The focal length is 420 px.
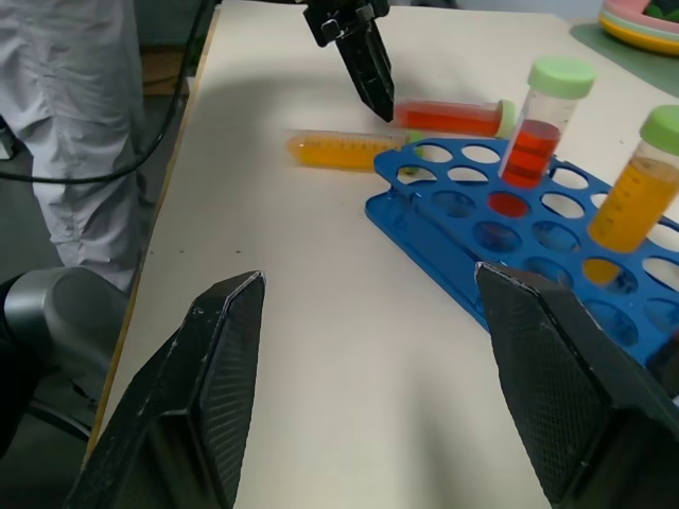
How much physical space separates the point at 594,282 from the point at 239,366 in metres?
0.222

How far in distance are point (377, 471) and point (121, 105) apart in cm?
88.5

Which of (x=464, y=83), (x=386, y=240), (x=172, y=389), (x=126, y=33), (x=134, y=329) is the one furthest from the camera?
(x=126, y=33)

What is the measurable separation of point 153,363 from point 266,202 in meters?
0.258

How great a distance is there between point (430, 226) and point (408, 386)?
3.93 inches

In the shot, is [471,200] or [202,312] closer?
[202,312]

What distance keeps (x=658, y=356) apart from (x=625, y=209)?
0.081m

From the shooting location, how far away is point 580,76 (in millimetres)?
237

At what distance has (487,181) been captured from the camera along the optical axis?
0.286 metres

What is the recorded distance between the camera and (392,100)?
35.3 centimetres

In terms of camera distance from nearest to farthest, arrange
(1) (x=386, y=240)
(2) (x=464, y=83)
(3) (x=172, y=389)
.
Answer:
(3) (x=172, y=389) < (1) (x=386, y=240) < (2) (x=464, y=83)

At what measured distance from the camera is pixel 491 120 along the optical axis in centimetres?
39.5

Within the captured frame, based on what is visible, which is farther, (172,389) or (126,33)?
(126,33)

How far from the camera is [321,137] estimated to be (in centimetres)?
34.1

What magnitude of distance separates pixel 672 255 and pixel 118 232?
0.973 m

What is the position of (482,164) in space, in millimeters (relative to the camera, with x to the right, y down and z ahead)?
(106, -63, 298)

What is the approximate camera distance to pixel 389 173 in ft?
0.933

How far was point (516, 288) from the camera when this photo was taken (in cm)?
8.2

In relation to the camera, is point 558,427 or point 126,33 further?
point 126,33

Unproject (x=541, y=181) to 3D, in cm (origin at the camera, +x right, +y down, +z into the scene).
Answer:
(14.4, -4.9, 28.8)

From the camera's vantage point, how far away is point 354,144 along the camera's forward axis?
33.8 centimetres

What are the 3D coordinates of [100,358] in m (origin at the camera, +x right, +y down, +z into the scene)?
(-0.217, 0.099, 0.387)

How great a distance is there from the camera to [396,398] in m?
0.209
